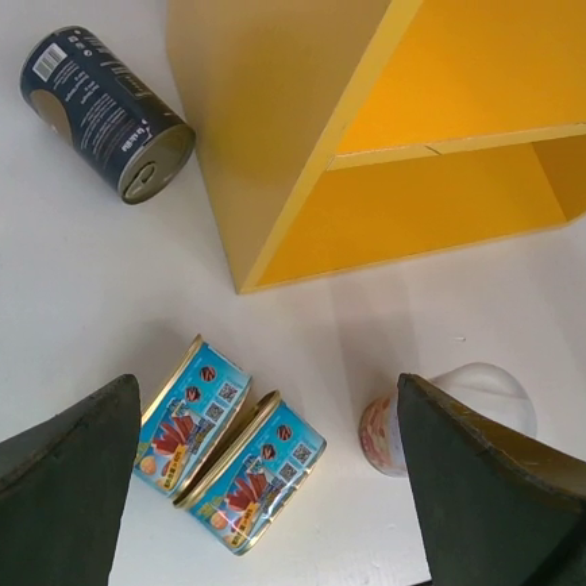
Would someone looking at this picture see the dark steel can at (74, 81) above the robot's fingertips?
Yes.

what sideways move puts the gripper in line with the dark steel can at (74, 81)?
Close to 13.4 centimeters left.

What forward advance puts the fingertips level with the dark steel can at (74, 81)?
Something like 27.7 centimeters.

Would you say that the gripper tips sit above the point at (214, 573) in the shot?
Yes.

